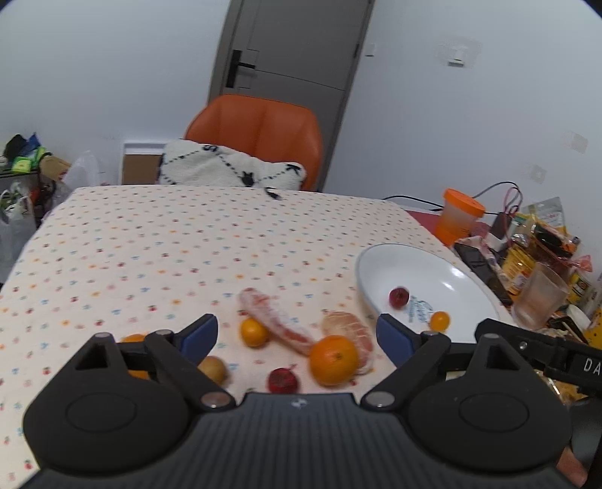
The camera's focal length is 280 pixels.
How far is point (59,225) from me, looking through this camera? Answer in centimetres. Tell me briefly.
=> About 29 centimeters.
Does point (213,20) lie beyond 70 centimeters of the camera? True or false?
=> true
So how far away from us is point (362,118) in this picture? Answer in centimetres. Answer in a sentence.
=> Its depth is about 153 centimeters.
